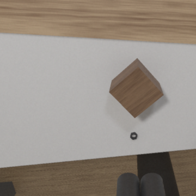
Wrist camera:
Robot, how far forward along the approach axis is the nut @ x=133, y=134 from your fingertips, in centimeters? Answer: 18.8 centimeters.
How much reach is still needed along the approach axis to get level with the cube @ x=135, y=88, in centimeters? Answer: 14.8 centimeters.
